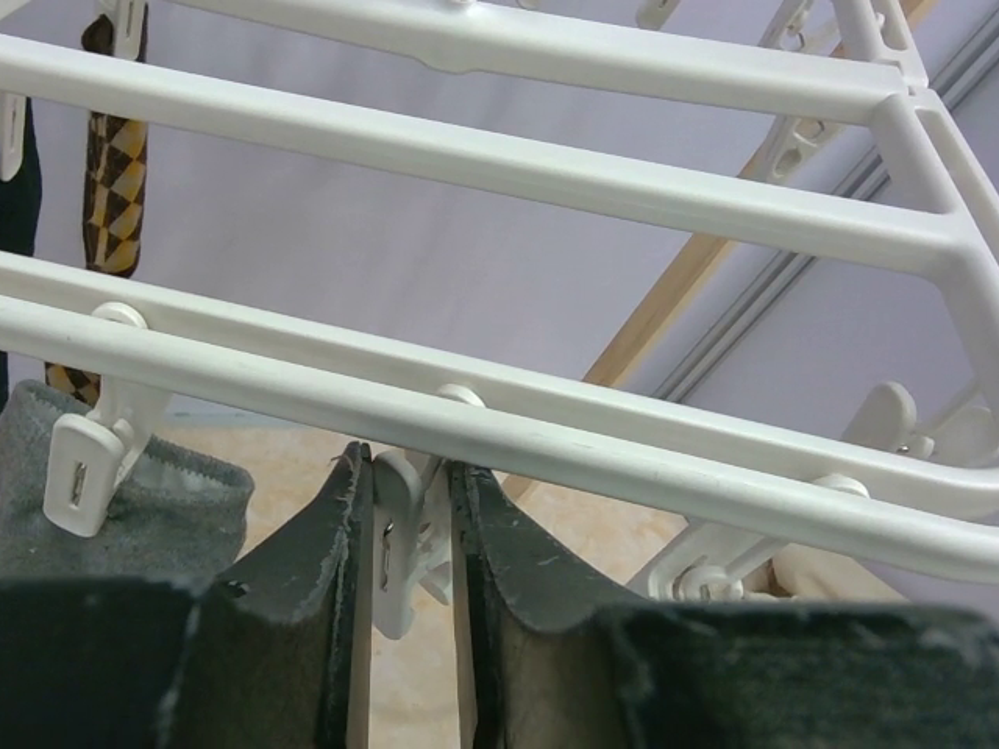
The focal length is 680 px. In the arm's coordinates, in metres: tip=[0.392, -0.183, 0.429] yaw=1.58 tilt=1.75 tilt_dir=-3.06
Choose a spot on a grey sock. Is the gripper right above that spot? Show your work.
Grey sock: pixel (172, 531)
Spot straight below the gripper: (415, 462)
Gap right in the image: about -0.046 m
Gap up in the image: about 0.003 m
Image right, in the arm's axes = (cos(yaw), sin(yaw)) = (cos(1.58), sin(1.58)) = (-0.009, 1.000)
Image up, in the arm's axes = (-sin(yaw), cos(yaw)) = (-1.000, -0.009)
Move = gap right * image right + gap up * image up = -0.046 * (-0.009, 1.000) + 0.003 * (-1.000, -0.009) = (-0.003, -0.046) m
New position = tip + move = (0.392, -0.183) + (-0.003, -0.046) = (0.389, -0.229) m
Distance to move = sqrt((-0.003)^2 + (-0.046)^2) = 0.046 m
Lined up (within 0.02 m)? 0.046 >= 0.02, so no
